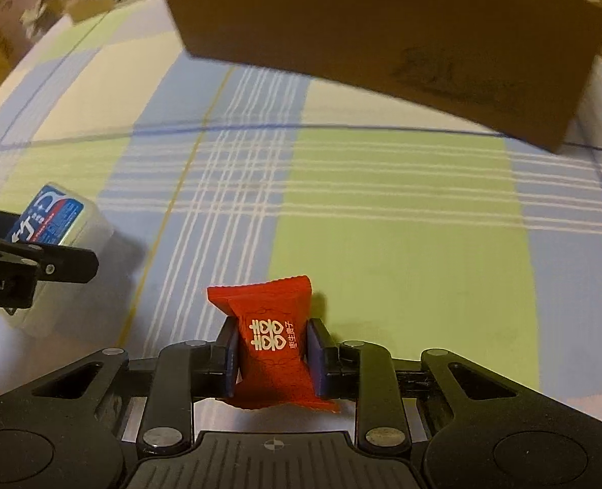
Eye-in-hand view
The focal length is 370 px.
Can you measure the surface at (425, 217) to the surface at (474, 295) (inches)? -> 2.1 inches
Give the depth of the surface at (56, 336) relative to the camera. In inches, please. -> 8.0 inches
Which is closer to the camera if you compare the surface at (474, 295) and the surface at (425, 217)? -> the surface at (474, 295)
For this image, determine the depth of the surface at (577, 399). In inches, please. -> 5.7 inches
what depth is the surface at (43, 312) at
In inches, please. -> 7.4 inches
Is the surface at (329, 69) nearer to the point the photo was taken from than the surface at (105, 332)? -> no
